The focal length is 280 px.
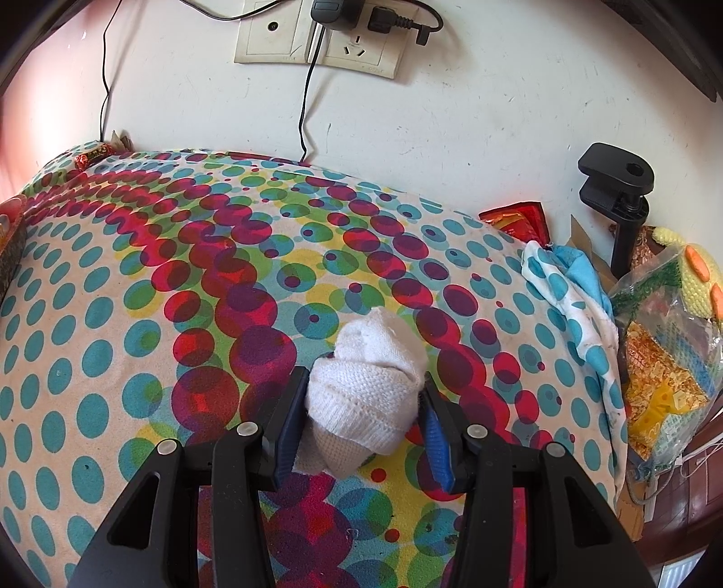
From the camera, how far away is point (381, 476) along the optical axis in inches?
4.08

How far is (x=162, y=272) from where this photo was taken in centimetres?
14.6

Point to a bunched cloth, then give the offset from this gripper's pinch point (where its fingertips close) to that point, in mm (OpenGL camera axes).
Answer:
(569, 289), offset (171, 51, -52)

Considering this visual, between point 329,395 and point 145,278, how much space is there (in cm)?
14.8

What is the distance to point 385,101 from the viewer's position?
209 millimetres

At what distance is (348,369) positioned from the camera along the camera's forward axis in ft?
0.290

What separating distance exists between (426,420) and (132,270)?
0.640 ft

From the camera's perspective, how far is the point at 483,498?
0.160ft

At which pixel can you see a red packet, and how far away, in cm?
[519, 220], 25.3 cm

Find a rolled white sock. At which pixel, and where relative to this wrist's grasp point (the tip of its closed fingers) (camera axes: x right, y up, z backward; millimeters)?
[366,398], offset (1, 9, 47)

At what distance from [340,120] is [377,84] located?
53mm

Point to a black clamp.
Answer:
[619,190]

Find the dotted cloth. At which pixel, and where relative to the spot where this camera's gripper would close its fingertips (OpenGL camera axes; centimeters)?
[135, 316], offset (-13.1, 3.1, 0.7)

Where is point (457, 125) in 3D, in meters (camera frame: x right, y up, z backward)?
(0.092, 0.173, -0.212)

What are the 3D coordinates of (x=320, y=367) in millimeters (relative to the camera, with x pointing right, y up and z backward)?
(-14, -21, -94)

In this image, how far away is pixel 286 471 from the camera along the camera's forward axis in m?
0.071

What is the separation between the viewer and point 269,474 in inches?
2.42

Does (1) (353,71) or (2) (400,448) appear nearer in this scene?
(2) (400,448)

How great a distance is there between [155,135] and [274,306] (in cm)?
34.1

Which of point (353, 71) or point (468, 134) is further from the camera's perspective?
point (468, 134)

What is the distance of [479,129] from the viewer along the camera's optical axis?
0.209 m

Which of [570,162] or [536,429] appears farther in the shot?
[570,162]
